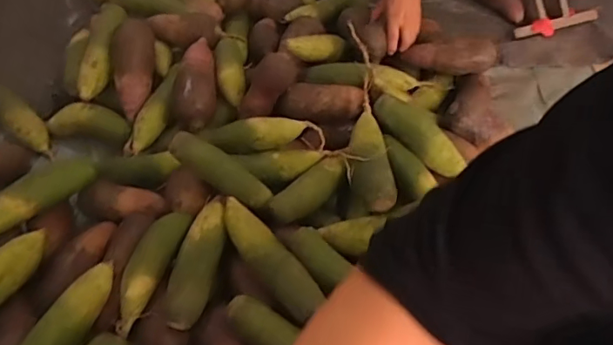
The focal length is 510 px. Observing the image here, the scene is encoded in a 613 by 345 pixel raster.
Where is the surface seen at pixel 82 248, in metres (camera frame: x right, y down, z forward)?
(-0.327, 0.111, 0.747)

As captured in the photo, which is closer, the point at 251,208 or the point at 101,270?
the point at 101,270

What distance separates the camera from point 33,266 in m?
0.72

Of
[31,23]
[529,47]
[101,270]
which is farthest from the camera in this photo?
[31,23]

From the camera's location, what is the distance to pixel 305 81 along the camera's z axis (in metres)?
0.95

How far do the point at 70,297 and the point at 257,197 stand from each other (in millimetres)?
288

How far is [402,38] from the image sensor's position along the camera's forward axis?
104.4 cm

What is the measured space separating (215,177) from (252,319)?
22.6 cm

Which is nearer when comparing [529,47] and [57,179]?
[57,179]

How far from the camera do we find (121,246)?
2.530 feet

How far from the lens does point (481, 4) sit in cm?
129.2

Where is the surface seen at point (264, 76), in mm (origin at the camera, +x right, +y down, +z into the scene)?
(-73, -166, 882)

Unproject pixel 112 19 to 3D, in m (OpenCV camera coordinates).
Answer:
(-0.388, -0.306, 1.026)

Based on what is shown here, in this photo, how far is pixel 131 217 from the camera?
814mm

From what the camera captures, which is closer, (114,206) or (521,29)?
(114,206)

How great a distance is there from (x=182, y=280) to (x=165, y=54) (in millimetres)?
530

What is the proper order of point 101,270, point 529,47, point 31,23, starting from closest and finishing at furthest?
point 101,270
point 529,47
point 31,23

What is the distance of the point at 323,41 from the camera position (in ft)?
3.31

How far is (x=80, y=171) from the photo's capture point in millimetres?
795

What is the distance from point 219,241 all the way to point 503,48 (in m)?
0.84

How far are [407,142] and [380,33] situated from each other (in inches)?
11.32

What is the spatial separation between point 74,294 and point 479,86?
2.708 feet

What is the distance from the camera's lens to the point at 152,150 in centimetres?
92.3
